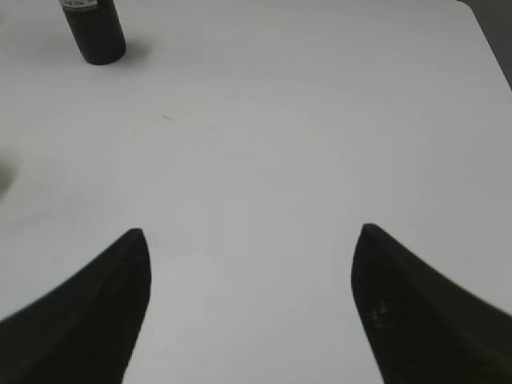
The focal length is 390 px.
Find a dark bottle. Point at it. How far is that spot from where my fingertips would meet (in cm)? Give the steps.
Where the fingertips would meet: at (253, 259), depth ≈ 12.1 cm
Dark bottle: at (93, 20), depth ≈ 46.0 cm
Forward = object depth - fingertip depth = 46.0 - 12.1 = 33.9 cm
Right of the fingertips ≈ -19.0 cm
Down from the fingertips ≈ -20.8 cm
Total distance = √(forward² + right² + down²) = √(33.9² + (-19.0)² + (-20.8)²) = 44.1 cm
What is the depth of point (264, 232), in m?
0.355
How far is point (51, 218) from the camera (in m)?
0.367
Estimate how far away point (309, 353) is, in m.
0.294
